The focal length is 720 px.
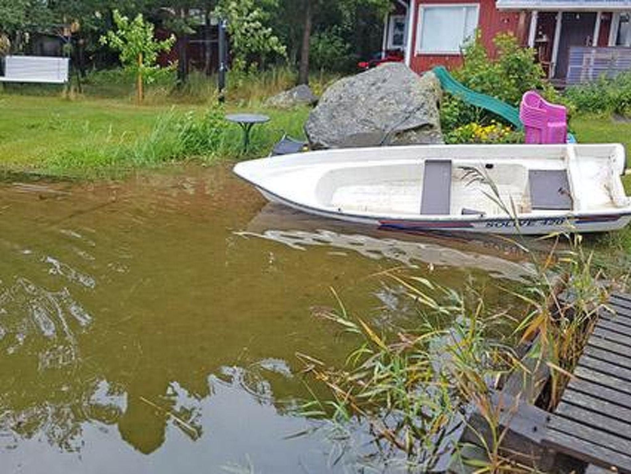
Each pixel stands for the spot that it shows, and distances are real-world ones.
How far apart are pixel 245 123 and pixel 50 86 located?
7465mm

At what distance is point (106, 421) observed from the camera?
3520 millimetres

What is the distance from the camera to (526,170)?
7234mm

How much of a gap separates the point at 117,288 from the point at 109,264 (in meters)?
0.55

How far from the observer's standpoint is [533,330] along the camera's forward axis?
338 cm

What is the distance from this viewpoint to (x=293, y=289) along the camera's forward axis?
5.28 m

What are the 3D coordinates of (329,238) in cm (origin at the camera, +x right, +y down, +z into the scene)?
(13, 1, 661)

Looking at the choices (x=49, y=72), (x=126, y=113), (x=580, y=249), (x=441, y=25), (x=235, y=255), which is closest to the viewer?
(x=580, y=249)

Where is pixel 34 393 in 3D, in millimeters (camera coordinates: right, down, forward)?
(-1447, 806, 3711)

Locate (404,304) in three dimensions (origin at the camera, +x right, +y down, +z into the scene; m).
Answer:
(0.62, 0.47, 5.06)

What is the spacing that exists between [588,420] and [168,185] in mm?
6283

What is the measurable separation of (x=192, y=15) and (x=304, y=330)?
13776 millimetres

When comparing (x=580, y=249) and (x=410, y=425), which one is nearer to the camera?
(x=410, y=425)

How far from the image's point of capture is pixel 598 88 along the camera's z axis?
1331 cm

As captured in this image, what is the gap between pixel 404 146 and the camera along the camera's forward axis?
27.7 ft

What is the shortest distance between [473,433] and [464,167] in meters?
4.70

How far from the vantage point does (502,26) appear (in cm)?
1695

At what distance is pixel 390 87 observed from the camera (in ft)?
29.9

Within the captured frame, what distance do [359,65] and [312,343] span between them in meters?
16.0

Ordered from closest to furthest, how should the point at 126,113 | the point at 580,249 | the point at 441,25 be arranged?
the point at 580,249 < the point at 126,113 < the point at 441,25

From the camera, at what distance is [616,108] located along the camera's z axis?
507 inches

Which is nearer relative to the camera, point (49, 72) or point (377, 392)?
point (377, 392)

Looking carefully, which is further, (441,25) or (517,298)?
(441,25)
